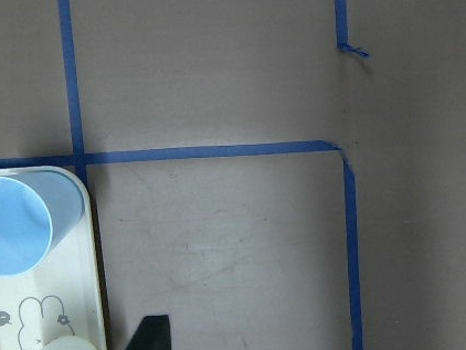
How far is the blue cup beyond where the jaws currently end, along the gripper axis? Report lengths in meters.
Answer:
0.27 m
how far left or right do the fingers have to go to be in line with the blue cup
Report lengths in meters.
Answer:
0.26 m left
